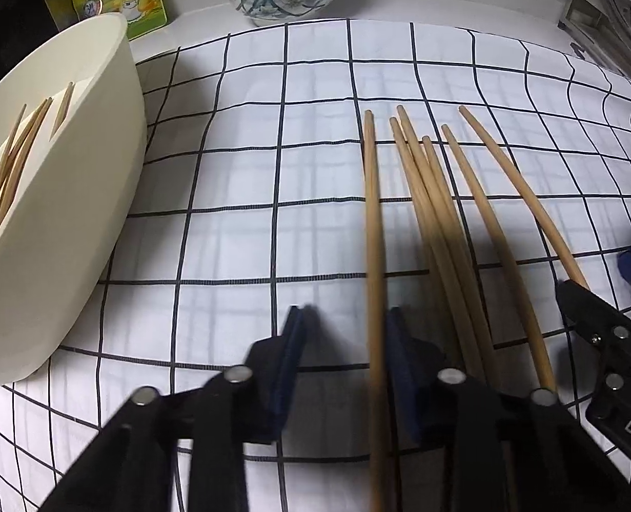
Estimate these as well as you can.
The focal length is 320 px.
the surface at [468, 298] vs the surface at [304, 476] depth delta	2cm
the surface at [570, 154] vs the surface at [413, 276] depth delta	2cm
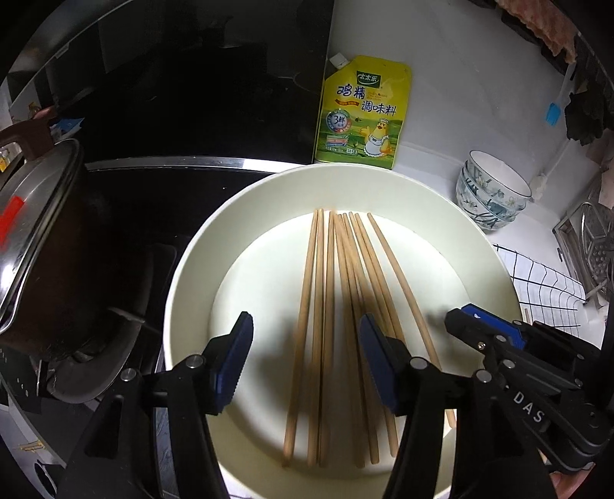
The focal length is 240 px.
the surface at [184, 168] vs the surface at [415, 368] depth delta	24cm
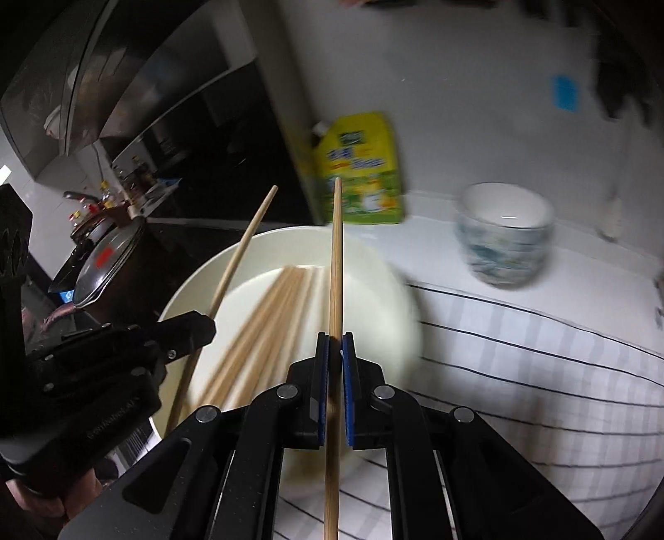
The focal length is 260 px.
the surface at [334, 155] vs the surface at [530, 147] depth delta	14cm
